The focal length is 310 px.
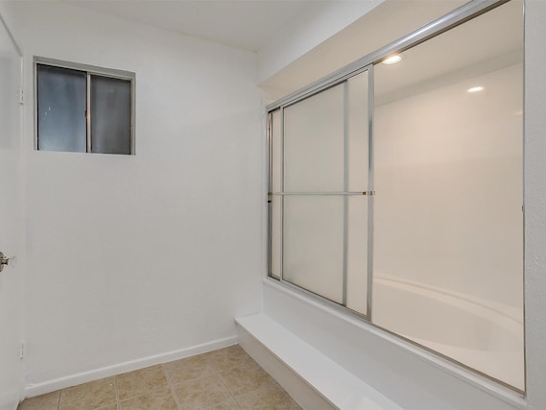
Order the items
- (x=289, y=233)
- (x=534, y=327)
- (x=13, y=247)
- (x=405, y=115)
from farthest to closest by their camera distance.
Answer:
(x=405, y=115), (x=289, y=233), (x=13, y=247), (x=534, y=327)

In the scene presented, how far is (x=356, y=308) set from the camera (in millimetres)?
1876

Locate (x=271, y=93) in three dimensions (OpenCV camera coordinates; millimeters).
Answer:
(-20, -1006, 2773)

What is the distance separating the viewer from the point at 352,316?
1857 millimetres

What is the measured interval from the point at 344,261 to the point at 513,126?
5.41 feet

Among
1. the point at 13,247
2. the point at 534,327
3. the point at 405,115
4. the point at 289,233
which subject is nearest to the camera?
the point at 534,327

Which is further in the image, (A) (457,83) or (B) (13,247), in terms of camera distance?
(A) (457,83)

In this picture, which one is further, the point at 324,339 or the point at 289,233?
the point at 289,233

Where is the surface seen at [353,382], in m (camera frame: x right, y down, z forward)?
(0.45, 0.99, 1.73)

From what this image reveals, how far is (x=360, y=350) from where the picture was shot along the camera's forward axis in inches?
69.3

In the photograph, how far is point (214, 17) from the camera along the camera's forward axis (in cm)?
215

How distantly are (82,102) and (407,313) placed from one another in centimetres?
310

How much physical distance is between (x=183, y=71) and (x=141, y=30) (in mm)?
386

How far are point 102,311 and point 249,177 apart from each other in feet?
4.92

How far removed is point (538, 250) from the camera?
105 cm

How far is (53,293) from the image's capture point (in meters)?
1.94

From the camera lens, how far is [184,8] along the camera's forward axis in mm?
2031

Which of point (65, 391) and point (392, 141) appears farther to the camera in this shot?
point (392, 141)

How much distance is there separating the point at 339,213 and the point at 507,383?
115cm

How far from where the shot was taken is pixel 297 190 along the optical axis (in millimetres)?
2418

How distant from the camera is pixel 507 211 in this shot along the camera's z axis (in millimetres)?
2399

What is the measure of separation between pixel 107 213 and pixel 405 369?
79.6 inches

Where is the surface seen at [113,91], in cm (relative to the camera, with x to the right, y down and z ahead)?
(-116, -82, 219)
